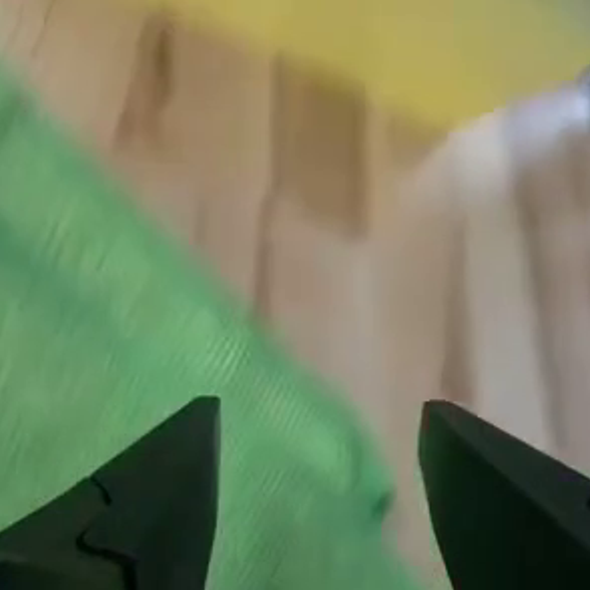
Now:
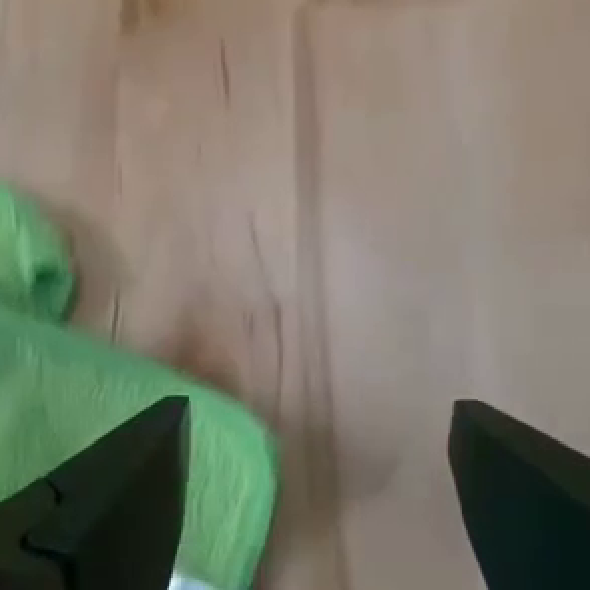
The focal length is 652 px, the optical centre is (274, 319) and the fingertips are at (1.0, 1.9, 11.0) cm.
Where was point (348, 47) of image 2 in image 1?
[295, 259]
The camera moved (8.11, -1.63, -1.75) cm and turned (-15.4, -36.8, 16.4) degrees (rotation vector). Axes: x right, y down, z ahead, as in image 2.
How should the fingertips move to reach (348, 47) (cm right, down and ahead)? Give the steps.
Same point in image 1: (295, 259)
Lens distortion: small
Without the rotation = (295, 259) rotated by (15.4, 36.8, -16.4) degrees = (753, -56)
Parallax in x = 753 − 348 = 405 px
Pixels from centre = 753 − 274 = 479 px
Depth = (focal length × move right − pixels from centre × move ahead) / parallax = (652 × 8.11 − 479 × (-1.75)) / 405 = (5287.72 − (-838.25)) / 405 = 6125.97 / 405 = 15.1 cm
Right of the camera = (x − centre x) × depth / focal length = (348 − 274) × 15.1 / 652 = 1.7 cm
Down from the camera = (y − centre y) × depth / focal length = (47 − 319) × 15.1 / 652 = -6.3 cm
From the fingertips = (right, down, depth) − fingertips = (1.7, -6.3, 15.1) − (1.0, 1.9, 11.0) = (0.7, -8.2, 4.1) cm
Between the fingers? no
